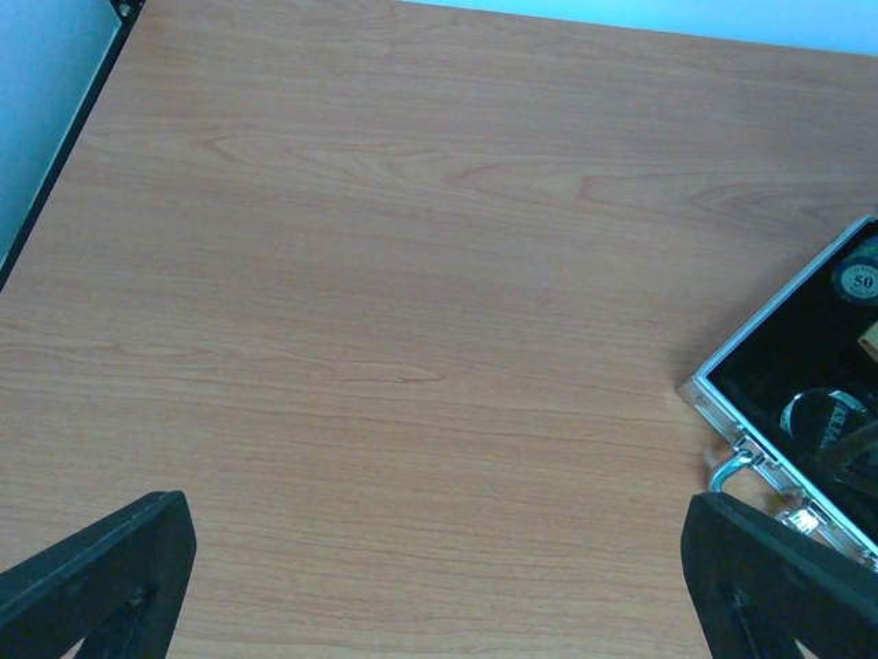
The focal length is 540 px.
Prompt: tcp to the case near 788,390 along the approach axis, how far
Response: 23.9 cm

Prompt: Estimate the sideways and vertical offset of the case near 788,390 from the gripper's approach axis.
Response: right: 23.7 cm, down: 11.5 cm

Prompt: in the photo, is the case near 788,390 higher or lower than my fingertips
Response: higher

